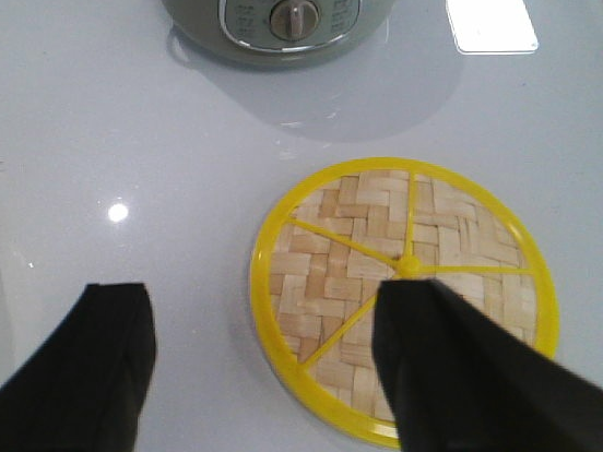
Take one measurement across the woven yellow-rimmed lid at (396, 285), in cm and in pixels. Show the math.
Real span ≈ 22.3 cm
Opposite edges: (270, 360), (515, 216)
Span in pixels = √((515 - 270)² + (360 - 216)²) = 284 px
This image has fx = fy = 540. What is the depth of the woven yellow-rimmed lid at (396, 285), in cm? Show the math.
Depth = focal length × real span / span in pixels = 540 × 22.3 / 284 = 42.4 cm
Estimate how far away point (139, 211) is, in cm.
45.5
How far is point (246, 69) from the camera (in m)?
0.539
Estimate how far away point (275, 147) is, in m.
0.487
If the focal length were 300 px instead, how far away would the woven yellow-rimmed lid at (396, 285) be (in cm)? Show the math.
Depth = focal length × real span / span in pixels = 300 × 22.3 / 284 = 23.6 cm
